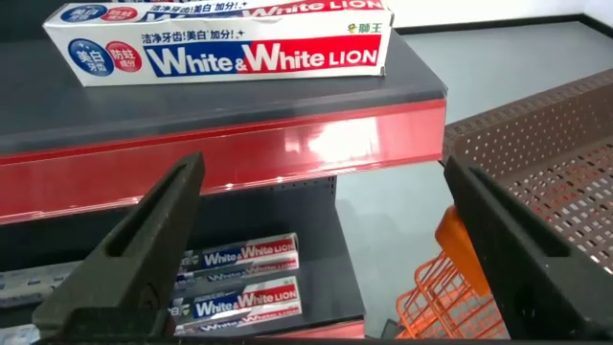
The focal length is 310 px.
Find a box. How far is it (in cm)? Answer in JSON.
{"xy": [205, 41], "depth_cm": 20.2}
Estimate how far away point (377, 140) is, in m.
0.21
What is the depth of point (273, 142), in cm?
20.0
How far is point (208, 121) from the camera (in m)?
0.19
